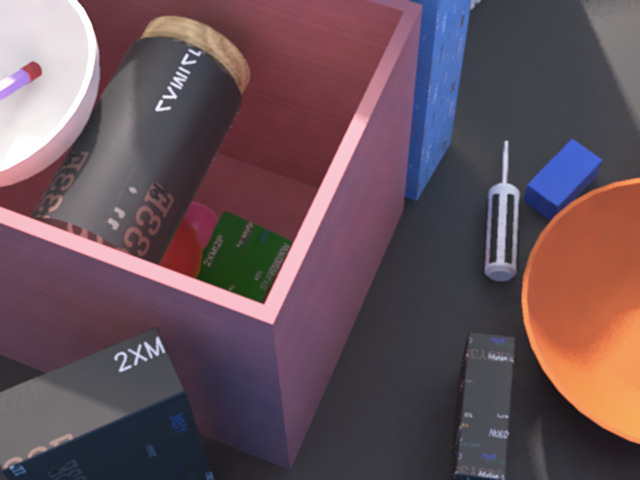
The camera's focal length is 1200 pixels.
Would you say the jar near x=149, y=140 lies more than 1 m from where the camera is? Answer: Nope.
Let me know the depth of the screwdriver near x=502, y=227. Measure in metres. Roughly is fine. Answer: I'd say 0.80 m.
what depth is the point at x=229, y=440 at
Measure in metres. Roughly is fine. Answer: About 0.74 m.
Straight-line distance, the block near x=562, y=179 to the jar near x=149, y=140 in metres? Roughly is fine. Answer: About 0.31 m apart.
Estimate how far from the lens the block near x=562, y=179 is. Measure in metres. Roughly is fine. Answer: Depth: 0.82 m.
